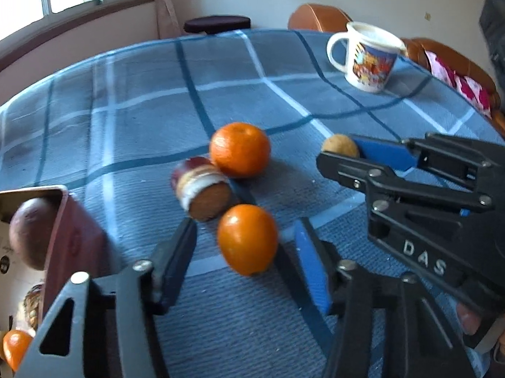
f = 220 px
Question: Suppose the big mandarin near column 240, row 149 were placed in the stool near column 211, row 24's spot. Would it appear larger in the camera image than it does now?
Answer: No.

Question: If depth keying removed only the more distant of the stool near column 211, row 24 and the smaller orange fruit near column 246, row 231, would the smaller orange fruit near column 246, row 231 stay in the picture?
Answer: Yes.

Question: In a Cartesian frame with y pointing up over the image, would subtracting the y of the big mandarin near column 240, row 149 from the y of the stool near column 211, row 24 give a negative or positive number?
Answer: Positive.

